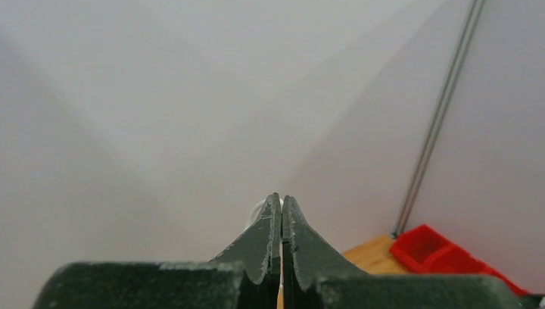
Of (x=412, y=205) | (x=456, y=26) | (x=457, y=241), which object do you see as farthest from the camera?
(x=412, y=205)

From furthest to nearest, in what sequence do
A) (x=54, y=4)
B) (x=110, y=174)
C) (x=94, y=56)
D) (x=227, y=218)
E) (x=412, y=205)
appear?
(x=412, y=205) > (x=227, y=218) > (x=110, y=174) > (x=94, y=56) > (x=54, y=4)

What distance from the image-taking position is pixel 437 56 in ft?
2.986

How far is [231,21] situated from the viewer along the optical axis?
546 millimetres

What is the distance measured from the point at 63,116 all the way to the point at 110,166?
0.105 meters

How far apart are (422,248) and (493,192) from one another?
1.015ft

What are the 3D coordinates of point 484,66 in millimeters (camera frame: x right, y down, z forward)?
(602, -250, 904)

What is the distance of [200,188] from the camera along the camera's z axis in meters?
0.654

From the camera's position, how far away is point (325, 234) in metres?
0.974

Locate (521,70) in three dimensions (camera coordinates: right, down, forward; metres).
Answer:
(0.654, -0.220, 0.831)

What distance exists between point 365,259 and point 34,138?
945mm

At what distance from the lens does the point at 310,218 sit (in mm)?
897

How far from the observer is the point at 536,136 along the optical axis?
2.710ft

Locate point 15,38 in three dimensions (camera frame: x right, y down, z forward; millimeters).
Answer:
(-310, -140, 407)

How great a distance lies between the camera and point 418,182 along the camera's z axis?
112.6 cm

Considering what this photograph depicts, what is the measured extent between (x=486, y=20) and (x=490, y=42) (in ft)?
0.196

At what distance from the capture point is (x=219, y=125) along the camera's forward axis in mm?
616

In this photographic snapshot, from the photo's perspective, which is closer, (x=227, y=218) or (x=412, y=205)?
(x=227, y=218)

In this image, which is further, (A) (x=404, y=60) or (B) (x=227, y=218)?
(A) (x=404, y=60)

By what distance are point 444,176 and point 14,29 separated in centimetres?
111.3

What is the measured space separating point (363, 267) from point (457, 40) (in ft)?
2.429

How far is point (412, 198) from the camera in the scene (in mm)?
1154

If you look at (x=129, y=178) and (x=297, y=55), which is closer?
(x=129, y=178)
